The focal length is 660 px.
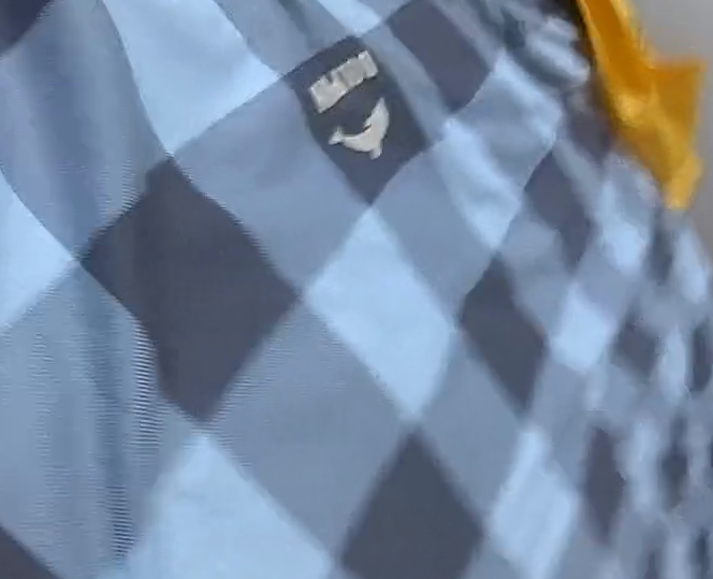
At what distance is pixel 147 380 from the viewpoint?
0.637ft

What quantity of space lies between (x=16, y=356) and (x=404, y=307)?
182mm

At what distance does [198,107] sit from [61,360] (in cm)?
11.5

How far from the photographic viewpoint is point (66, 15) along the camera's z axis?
206mm

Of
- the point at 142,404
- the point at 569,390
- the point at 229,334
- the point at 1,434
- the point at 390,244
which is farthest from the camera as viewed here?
the point at 569,390

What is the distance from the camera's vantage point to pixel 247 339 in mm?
230

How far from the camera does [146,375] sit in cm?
19.5

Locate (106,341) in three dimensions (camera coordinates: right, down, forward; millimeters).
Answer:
(-74, 14, 188)

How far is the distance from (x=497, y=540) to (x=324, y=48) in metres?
0.261

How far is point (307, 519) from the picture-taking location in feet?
0.750

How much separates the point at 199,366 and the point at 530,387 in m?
0.232

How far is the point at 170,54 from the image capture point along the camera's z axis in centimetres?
23.7

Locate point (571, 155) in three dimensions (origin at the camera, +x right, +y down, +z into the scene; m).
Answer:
(0.178, -0.119, 0.527)

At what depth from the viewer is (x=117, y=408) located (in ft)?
0.603

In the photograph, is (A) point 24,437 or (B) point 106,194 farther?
(B) point 106,194

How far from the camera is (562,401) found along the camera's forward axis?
1.337ft

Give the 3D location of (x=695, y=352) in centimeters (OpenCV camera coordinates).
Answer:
(38.1, 4.7, 67.6)

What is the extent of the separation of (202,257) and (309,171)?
0.254 feet

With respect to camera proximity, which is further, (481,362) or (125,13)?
(481,362)

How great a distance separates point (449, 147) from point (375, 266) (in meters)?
0.123

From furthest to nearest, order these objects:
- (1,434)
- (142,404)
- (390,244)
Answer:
(390,244) > (142,404) > (1,434)

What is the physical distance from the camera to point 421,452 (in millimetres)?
286
